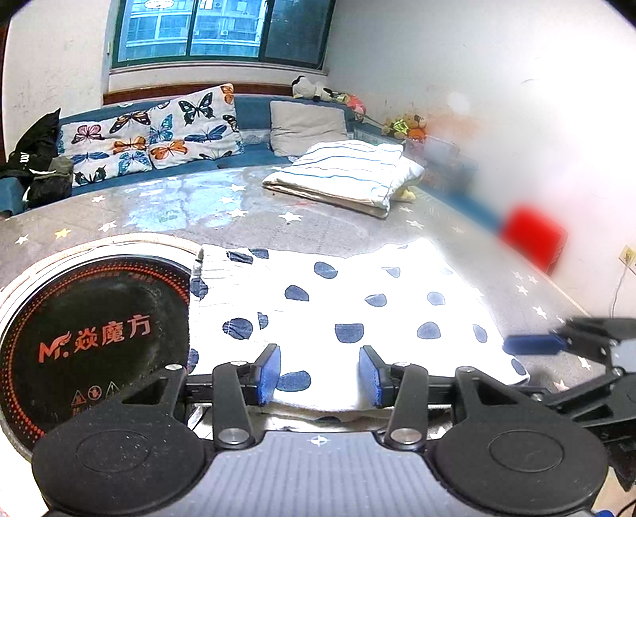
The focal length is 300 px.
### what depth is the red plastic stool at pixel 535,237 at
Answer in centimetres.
approximately 111.9 centimeters

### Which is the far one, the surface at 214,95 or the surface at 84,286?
the surface at 214,95

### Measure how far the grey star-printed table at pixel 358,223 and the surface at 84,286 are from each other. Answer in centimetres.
approximately 34.4 centimeters

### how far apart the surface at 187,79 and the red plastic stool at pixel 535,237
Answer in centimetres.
approximately 261.4 centimeters

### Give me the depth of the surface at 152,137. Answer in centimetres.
approximately 135.3 centimeters

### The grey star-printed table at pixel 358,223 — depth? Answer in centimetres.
approximately 40.0 centimeters

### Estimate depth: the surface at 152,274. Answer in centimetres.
approximately 25.7 centimeters

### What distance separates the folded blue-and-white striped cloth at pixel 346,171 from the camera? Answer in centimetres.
approximately 44.5 centimeters

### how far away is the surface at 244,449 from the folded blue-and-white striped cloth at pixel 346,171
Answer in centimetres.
approximately 44.4 centimeters

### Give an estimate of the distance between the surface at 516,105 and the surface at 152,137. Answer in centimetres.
approximately 209.8 centimeters

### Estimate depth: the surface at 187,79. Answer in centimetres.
approximately 180.5 centimeters

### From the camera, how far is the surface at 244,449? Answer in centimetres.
approximately 5.8 centimeters

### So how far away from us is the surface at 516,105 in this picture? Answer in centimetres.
approximately 120.3 centimeters

